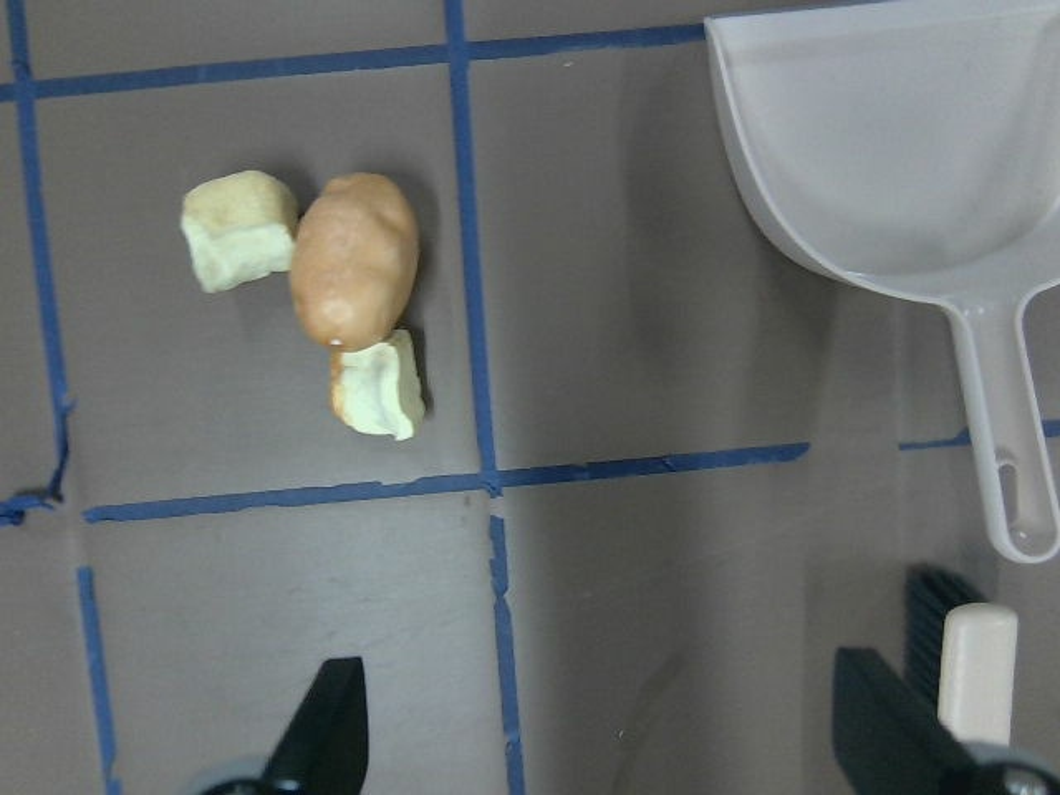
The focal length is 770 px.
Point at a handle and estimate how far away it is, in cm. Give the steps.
Location: (1017, 489)
Edges: (985, 304), (1028, 562)
Apparent size = √((1028 - 985)² + (562 - 304)²) = 262 px
Actual size ≈ 12.4 cm
Depth = focal length × actual size / apparent size = 770 × 12.4 / 262 = 36.4 cm
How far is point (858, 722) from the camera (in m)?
0.135
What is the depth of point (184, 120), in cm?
42.4
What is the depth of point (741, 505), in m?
0.448
